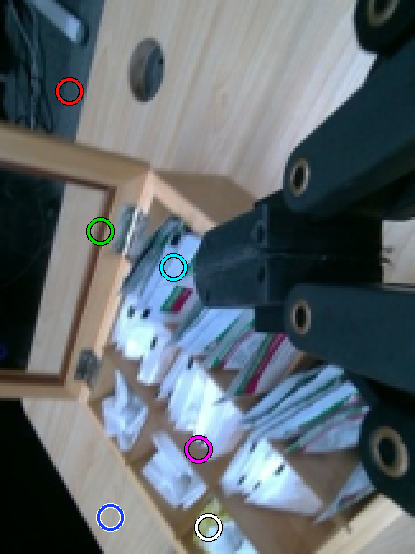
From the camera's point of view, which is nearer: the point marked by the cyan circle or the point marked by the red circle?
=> the point marked by the cyan circle
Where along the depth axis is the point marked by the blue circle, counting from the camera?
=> 53.4cm
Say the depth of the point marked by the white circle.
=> 28.4cm
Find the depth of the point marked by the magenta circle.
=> 28.7cm
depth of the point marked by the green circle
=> 29.6cm
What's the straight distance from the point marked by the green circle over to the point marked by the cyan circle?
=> 7.4cm
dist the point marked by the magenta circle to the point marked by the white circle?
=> 5.6cm
